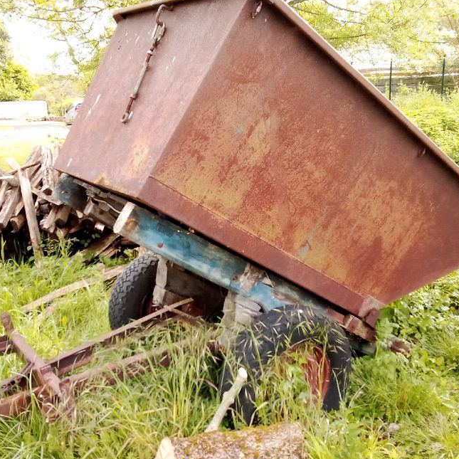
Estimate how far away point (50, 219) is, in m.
5.508
